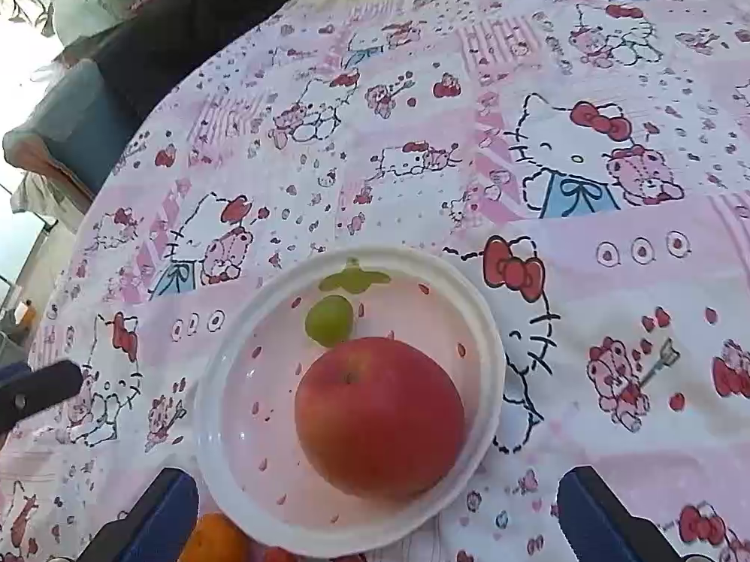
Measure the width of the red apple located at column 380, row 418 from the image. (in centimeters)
8.1 centimetres

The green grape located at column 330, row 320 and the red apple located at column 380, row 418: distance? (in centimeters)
11.2 centimetres

